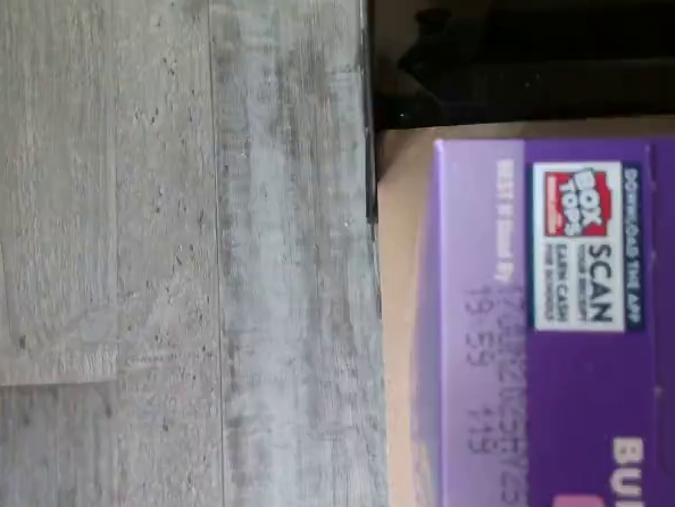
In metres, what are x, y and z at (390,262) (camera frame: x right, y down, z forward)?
(0.024, 0.004, 0.305)

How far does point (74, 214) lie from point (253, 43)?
140 millimetres

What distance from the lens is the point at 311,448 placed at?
37.0 centimetres

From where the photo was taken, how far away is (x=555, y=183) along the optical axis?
102mm

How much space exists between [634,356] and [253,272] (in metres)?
0.30

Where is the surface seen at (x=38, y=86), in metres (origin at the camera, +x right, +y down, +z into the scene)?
(-0.171, -0.095, 0.398)

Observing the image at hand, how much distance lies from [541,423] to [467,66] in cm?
18.3

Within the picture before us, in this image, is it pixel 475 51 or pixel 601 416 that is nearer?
pixel 601 416

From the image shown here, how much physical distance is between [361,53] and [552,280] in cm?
31.6

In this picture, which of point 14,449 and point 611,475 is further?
point 14,449

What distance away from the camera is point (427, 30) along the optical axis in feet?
0.75

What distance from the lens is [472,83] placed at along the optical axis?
259 mm

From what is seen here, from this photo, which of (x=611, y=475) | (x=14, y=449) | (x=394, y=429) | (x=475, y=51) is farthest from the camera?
(x=14, y=449)

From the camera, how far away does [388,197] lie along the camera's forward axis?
30.8cm

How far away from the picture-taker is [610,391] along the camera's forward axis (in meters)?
0.10

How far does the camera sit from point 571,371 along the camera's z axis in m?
0.10

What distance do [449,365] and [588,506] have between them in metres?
0.03

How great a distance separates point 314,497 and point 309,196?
0.16 metres

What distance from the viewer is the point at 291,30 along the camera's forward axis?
0.40m

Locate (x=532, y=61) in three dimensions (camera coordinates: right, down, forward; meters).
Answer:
(0.072, -0.070, 0.254)

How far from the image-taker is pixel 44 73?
39.9 cm

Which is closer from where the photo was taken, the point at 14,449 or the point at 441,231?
the point at 441,231

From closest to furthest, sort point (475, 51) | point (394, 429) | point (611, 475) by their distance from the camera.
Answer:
point (611, 475), point (475, 51), point (394, 429)
